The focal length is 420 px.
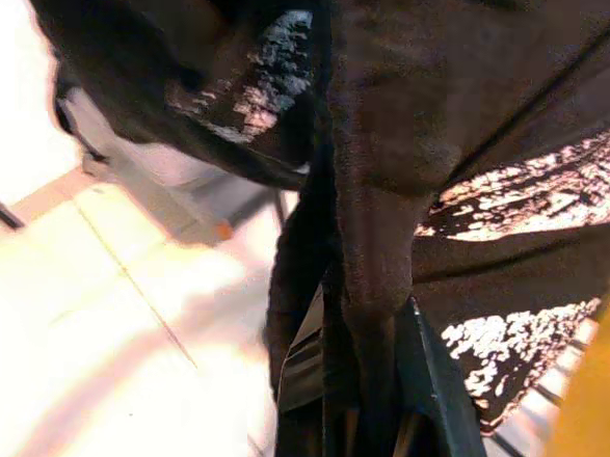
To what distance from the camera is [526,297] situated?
0.122m

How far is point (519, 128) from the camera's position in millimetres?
102

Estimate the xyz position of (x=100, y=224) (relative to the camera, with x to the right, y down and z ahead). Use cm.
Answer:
(-53.6, -1.1, 110.0)

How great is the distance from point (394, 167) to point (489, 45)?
37 mm

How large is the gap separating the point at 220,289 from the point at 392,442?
85.6cm

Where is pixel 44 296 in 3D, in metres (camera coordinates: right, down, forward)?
(-0.601, 0.157, 0.969)

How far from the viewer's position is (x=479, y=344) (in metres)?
0.120

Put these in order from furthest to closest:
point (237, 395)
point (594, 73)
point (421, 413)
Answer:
1. point (237, 395)
2. point (594, 73)
3. point (421, 413)

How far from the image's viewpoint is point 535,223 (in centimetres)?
11.8

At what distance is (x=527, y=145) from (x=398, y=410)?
0.253 feet

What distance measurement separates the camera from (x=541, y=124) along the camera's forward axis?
0.348 feet

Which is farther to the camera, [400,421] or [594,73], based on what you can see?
[594,73]

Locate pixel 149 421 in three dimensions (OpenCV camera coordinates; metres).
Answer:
(-0.285, 0.354, 0.771)

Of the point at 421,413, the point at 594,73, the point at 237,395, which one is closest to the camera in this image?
the point at 421,413

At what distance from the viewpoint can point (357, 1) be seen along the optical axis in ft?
0.238

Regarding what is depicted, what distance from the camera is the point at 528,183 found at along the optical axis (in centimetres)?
11.1

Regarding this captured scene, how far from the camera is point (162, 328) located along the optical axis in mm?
868

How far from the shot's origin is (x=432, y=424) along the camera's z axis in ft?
0.204

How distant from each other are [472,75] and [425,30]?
0.016 m

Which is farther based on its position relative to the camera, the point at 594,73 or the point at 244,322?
the point at 244,322

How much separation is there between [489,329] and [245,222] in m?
0.883

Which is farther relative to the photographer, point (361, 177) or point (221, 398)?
point (221, 398)

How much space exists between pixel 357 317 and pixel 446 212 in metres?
0.055
